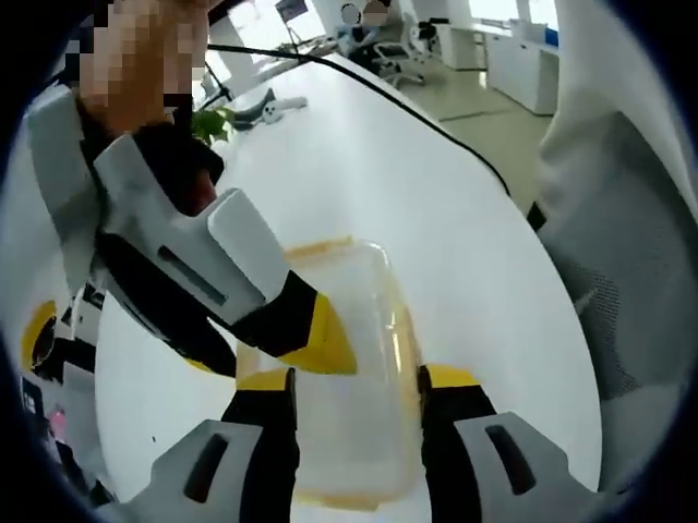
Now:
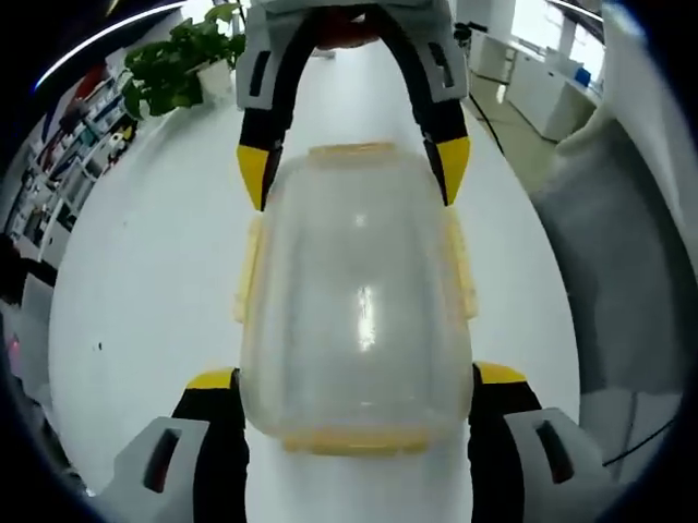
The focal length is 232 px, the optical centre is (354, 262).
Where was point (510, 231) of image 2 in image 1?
[521, 296]
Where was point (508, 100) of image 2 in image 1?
[492, 86]
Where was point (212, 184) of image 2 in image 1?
hidden
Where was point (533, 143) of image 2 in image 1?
[530, 123]
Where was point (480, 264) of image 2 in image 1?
[487, 350]
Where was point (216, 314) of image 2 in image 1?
hidden
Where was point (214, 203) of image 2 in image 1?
hidden
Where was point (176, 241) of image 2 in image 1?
hidden
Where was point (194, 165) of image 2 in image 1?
hidden
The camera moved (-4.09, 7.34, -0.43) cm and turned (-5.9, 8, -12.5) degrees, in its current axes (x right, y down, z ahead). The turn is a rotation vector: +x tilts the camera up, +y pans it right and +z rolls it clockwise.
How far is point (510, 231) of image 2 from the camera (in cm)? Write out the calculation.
Match in image 1: (521, 296)
Lens distortion: too large to triangulate
Depth ≈ 19.4 cm
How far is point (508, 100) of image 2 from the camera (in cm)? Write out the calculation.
Match in image 1: (492, 86)
Lens distortion: too large to triangulate
Depth ≈ 185.7 cm
